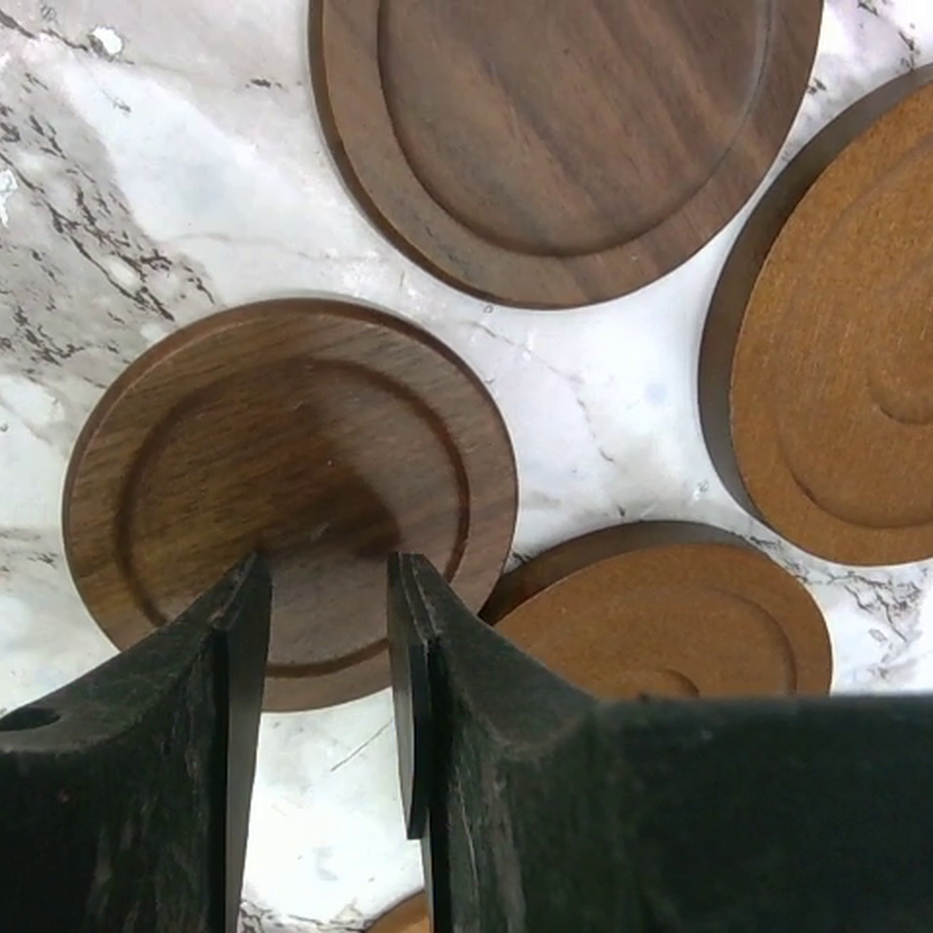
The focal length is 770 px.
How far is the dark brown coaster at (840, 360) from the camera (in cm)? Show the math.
Physical size ≈ 9.6 cm
Edges: (840, 117), (840, 560)
Apparent size = 560 − 117 = 443 px
Distance from the camera = focal length × physical size / apparent size = 770 × 9.6 / 443 = 16.7 cm
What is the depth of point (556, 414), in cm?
16.0
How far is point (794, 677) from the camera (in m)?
0.19
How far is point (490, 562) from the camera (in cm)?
16.2
